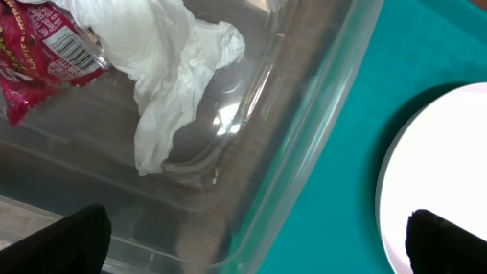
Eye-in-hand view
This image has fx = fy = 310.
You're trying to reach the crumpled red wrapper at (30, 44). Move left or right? Left.
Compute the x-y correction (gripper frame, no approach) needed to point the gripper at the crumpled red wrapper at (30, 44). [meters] Left by 0.124m, up by 0.032m.
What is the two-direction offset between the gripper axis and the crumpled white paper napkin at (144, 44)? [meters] Left by 0.060m, up by 0.032m.
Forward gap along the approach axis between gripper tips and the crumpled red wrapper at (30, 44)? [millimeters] Approximately 95mm.
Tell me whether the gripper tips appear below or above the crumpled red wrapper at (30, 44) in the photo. Below.
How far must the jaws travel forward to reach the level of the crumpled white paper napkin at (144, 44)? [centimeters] Approximately 9.2cm.
